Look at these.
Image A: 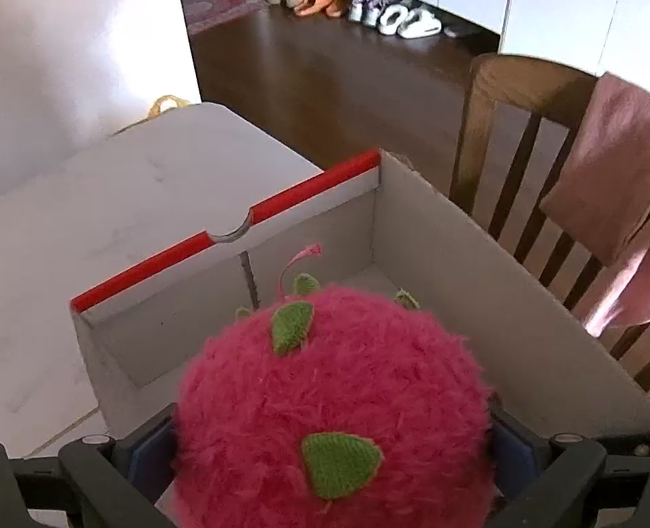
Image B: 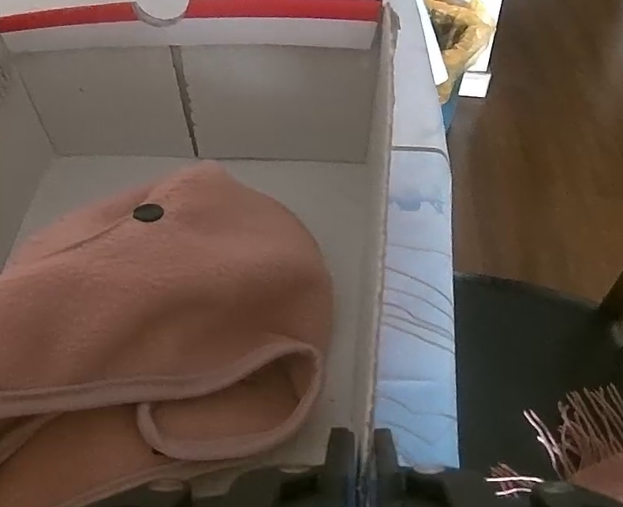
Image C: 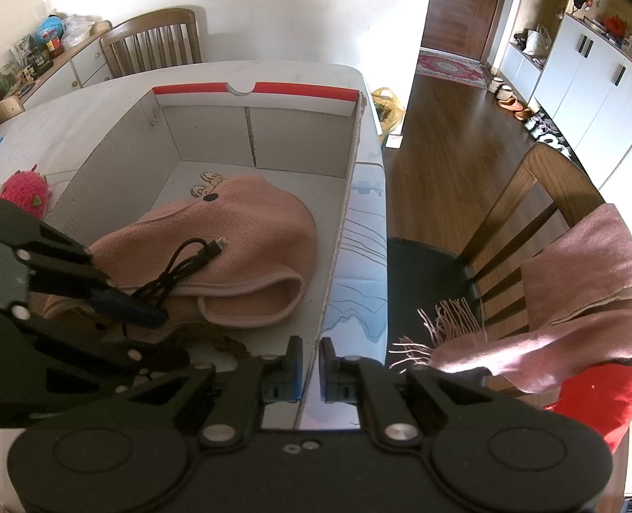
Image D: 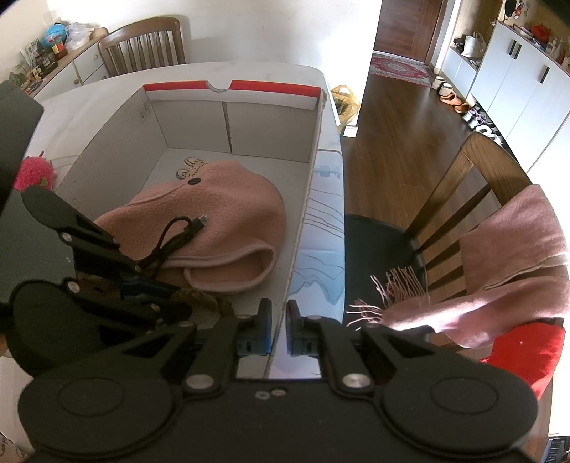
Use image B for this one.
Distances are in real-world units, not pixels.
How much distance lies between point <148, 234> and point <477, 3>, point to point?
Around 127.3 cm.
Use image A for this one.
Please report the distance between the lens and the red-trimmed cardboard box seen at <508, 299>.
Around 26.5 cm.
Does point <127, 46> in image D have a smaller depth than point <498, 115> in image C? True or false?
True.
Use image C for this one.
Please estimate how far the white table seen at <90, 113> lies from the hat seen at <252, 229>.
Around 51.9 cm.
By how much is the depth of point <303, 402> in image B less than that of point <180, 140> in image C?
8.6 cm.
